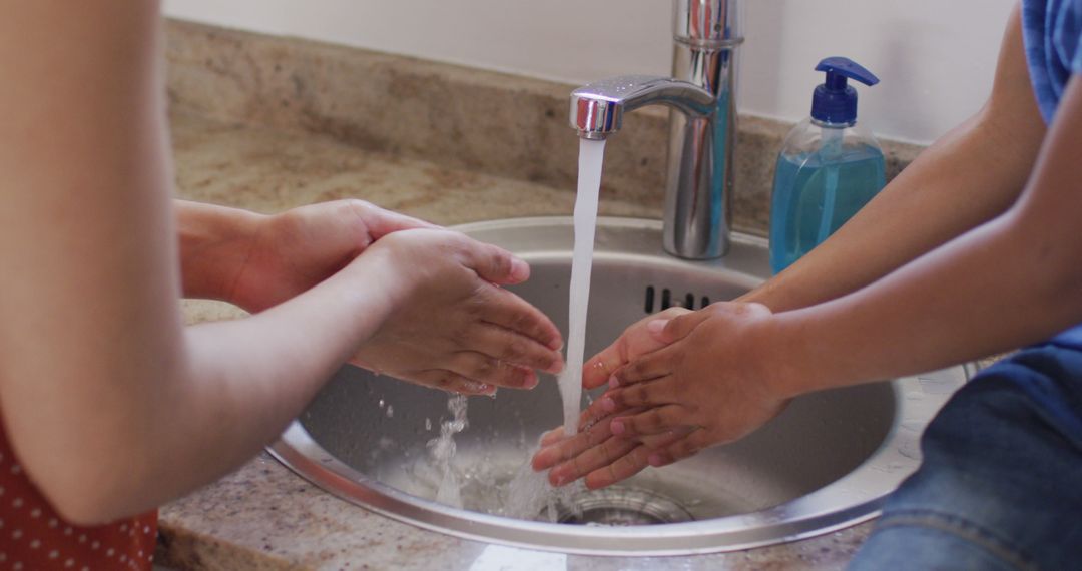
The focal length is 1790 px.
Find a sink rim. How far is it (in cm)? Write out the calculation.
Pixel: (646, 541)
Edge pixels: (279, 460), (917, 460)
Apparent span = 917 - 279 = 638 px
True span ≈ 38.4 cm
Distance = focal length × true span / apparent span = 1790 × 38.4 / 638 = 107.7 cm
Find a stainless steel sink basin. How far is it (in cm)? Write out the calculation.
Pixel: (654, 505)
Edge pixels: (293, 424), (920, 430)
Apparent span = √((920 - 293)² + (430 - 424)²) = 627 px
True span ≈ 46.9 cm
Distance = focal length × true span / apparent span = 1790 × 46.9 / 627 = 133.9 cm
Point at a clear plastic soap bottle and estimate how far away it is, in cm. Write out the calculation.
Pixel: (825, 167)
Edge pixels: (785, 267), (857, 66)
Apparent span = √((857 - 785)² + (267 - 66)²) = 214 px
True span ≈ 15.5 cm
Distance = focal length × true span / apparent span = 1790 × 15.5 / 214 = 129.6 cm
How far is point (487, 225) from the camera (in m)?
1.424
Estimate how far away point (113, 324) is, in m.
0.871
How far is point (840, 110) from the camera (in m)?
1.254
